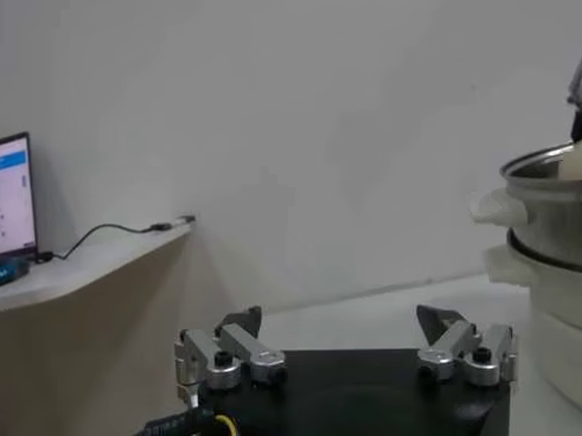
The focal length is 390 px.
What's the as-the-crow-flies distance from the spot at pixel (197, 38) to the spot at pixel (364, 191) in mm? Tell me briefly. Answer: About 398 millimetres.
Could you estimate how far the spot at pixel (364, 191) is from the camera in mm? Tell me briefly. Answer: Estimated at 691 millimetres.
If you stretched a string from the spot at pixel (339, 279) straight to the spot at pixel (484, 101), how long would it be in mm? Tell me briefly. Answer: About 399 millimetres.
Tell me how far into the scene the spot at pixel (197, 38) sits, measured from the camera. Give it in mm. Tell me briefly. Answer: Depth: 697 millimetres.
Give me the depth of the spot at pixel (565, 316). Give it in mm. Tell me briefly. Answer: Roughly 311 millimetres.
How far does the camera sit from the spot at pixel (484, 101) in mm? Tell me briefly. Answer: I'd say 620 millimetres.
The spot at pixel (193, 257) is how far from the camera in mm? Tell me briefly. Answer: Approximately 783 millimetres.
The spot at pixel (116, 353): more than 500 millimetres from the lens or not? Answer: Yes.
